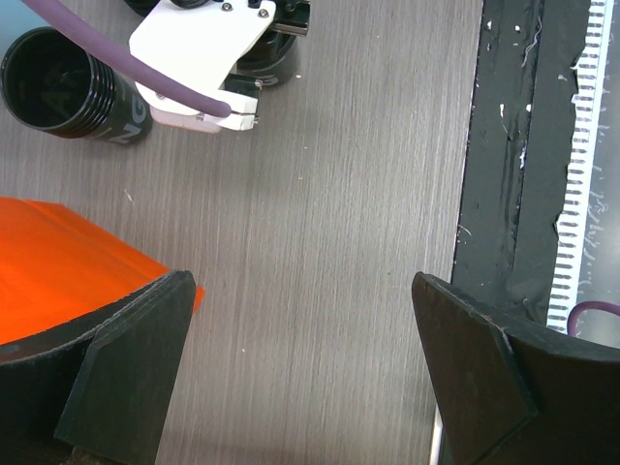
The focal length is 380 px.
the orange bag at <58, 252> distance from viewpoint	312 millimetres
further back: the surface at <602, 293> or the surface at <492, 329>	the surface at <602, 293>
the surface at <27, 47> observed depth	332 millimetres
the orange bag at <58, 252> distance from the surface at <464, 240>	385 millimetres
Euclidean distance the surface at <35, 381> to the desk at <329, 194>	372 millimetres
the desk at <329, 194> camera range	422 millimetres
